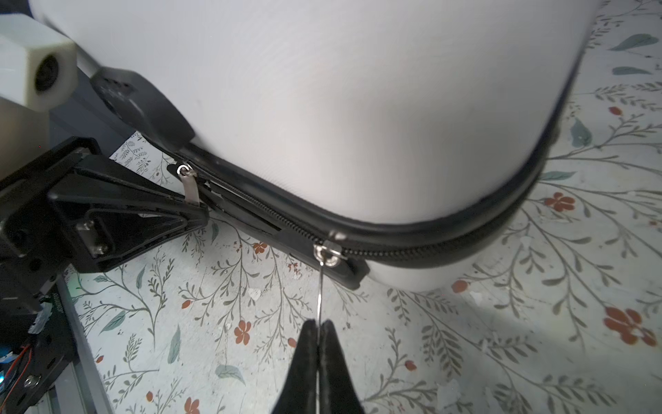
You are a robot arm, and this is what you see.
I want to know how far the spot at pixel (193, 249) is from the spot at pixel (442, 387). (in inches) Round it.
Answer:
10 inches
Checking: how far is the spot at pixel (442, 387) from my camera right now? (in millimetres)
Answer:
140 millimetres
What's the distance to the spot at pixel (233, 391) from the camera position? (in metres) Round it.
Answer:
0.18 metres
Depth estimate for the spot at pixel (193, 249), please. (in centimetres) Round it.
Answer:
27 centimetres
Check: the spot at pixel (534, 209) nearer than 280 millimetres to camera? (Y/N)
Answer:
Y
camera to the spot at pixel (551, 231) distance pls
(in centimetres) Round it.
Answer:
16 centimetres
